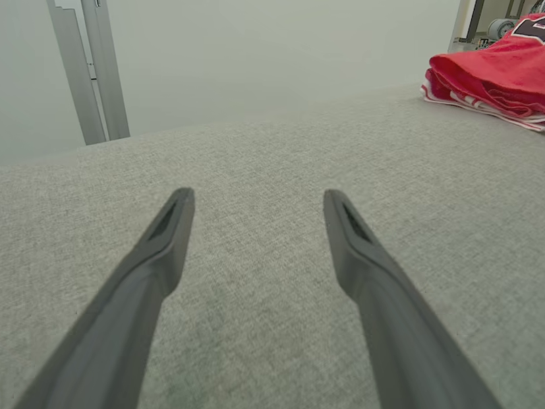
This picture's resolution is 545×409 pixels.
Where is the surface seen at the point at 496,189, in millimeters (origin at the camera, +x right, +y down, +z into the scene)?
(140, -10, 209)

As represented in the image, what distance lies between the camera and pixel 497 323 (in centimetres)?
12.7

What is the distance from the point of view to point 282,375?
0.345 ft

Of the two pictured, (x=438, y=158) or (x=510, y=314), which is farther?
(x=438, y=158)

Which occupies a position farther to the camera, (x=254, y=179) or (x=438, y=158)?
(x=438, y=158)

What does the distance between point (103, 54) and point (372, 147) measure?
1.520 feet

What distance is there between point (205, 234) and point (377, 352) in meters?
0.101

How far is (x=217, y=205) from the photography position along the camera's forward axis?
177 mm

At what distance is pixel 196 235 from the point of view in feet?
0.511

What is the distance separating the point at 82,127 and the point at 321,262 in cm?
53.4

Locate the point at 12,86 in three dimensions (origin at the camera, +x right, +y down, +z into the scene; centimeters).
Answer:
(-39.1, -17.6, 43.3)

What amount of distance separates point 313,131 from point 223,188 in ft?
0.410

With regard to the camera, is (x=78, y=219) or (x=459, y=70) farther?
(x=459, y=70)

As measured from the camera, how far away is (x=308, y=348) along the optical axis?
11.3cm

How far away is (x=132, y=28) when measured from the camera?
0.485m

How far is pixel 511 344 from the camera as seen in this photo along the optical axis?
0.121 meters

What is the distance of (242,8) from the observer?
57.0 cm

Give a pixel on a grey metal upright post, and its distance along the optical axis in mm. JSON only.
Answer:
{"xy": [81, 47], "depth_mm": 459}
